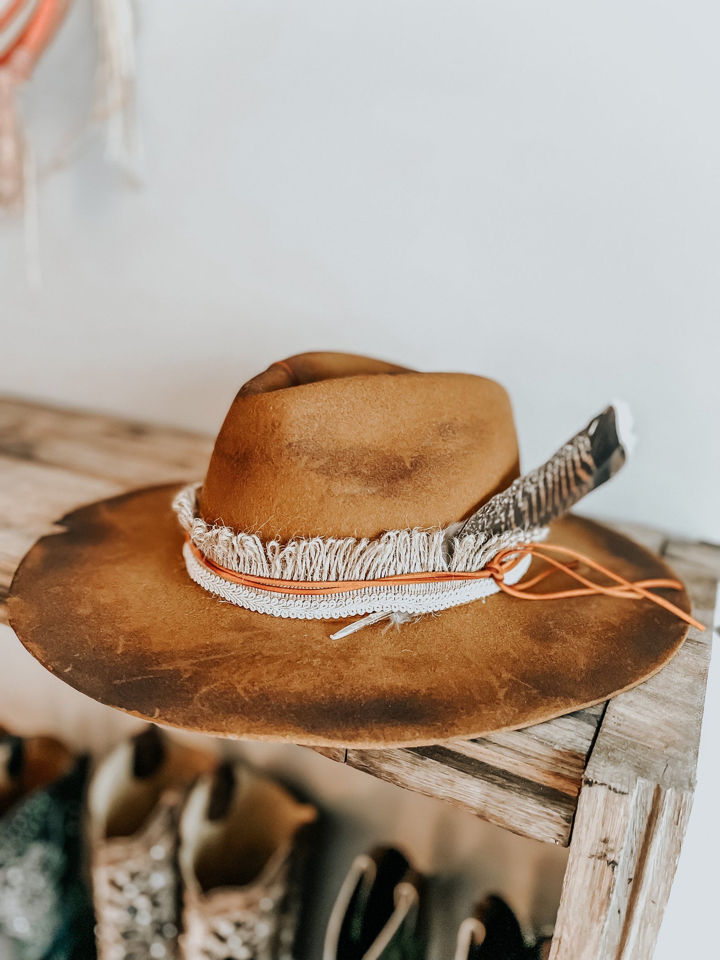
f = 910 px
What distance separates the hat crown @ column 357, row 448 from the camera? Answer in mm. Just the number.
497
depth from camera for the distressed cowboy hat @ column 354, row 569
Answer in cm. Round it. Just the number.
50
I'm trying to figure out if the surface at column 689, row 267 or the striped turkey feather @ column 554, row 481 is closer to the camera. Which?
striped turkey feather @ column 554, row 481
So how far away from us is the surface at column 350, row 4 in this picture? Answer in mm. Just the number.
684
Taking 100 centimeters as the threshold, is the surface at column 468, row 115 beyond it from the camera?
No
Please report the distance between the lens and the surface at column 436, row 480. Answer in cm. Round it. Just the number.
51
